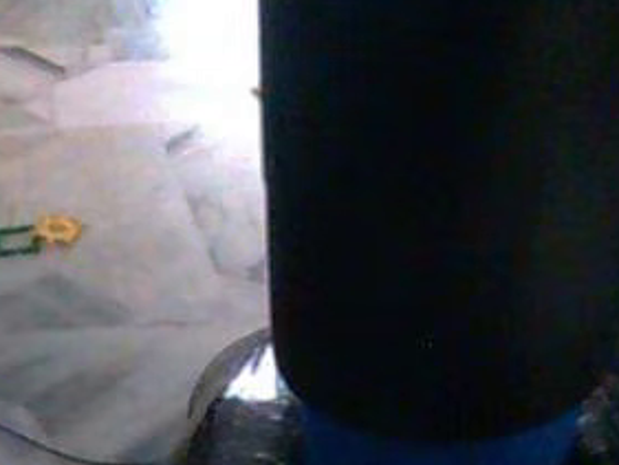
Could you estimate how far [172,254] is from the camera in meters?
1.471

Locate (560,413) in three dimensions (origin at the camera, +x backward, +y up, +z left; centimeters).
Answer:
(-6.3, -1.3, -1.8)

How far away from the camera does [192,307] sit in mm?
1360

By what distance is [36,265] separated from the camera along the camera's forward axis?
1.427 metres

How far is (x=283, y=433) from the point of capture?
7.0 centimetres

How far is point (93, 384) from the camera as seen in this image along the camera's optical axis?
1213mm

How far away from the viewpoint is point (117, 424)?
1.154m

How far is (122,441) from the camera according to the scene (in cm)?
113.2

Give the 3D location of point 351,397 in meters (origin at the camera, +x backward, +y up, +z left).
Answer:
(-0.062, -0.012, -0.003)

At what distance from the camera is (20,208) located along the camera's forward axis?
5.102ft

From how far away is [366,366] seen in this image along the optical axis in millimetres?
61

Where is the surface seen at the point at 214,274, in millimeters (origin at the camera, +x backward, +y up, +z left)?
(-1432, -68, 149)
